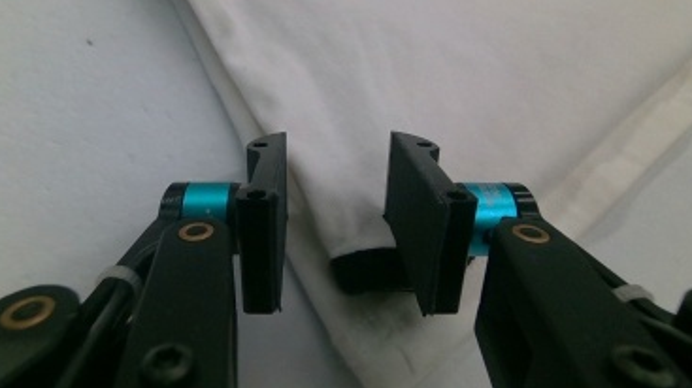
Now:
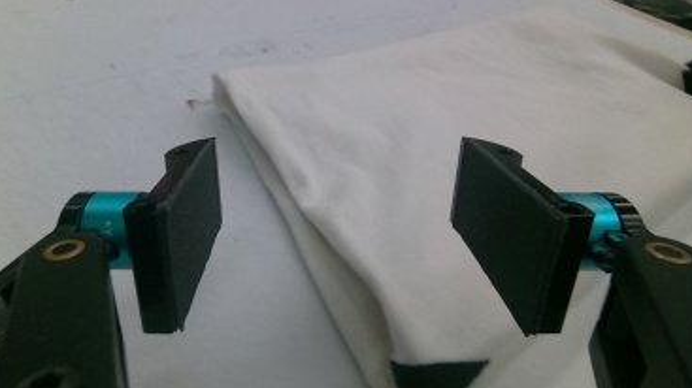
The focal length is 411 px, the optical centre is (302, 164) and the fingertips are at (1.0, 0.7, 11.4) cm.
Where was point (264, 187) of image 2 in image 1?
[212, 87]
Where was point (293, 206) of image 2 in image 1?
[248, 117]
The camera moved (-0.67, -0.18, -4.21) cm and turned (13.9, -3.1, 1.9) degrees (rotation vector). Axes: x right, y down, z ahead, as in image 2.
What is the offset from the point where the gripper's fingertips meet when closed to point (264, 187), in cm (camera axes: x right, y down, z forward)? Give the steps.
Same point in image 1: (212, 87)
Lens distortion: small
Corrected for the turn = (212, 87) rotated by (-13.9, 3.1, -1.9) degrees = (235, 190)
Disparity in x = 235 - 264 = -29 px
Pixels from centre = 235 - 302 = -67 px
Depth = (focal length · move right - pixels from centre · move ahead) / disparity = (411 · (-0.67) - (-67) · (-4.21)) / (-29) = (-275.37 - 282.07) / (-29) = -557.44 / (-29) = 19.2 cm
Right of the camera = (x - centre x) · depth / focal length = (264 - 302) · 19.2 / 411 = -1.8 cm
Down from the camera = (y - centre y) · depth / focal length = (187 - 164) · 19.2 / 411 = 1.1 cm
From the fingertips = (right, down, depth) - fingertips = (-1.8, 1.1, 19.2) - (1.0, 0.7, 11.4) = (-2.8, 0.4, 7.8) cm
If I closed now, would that point be between the fingertips? no
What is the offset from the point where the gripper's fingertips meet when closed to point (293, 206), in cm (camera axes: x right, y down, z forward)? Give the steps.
Same point in image 1: (248, 117)
Lens distortion: small
Corrected for the turn = (248, 117) rotated by (-13.9, 3.1, -1.9) degrees = (271, 219)
Disparity in x = 271 - 293 = -22 px
Pixels from centre = 271 - 302 = -31 px
Depth = (focal length · move right - pixels from centre · move ahead) / disparity = (411 · (-0.67) - (-31) · (-4.21)) / (-22) = (-275.37 - 130.51) / (-22) = -405.88 / (-22) = 18.4 cm
Right of the camera = (x - centre x) · depth / focal length = (293 - 302) · 18.4 / 411 = -0.4 cm
Down from the camera = (y - centre y) · depth / focal length = (206 - 164) · 18.4 / 411 = 1.9 cm
From the fingertips = (right, down, depth) - fingertips = (-0.4, 1.9, 18.4) - (1.0, 0.7, 11.4) = (-1.4, 1.2, 7.0) cm
If I closed now, would that point be between the fingertips? no
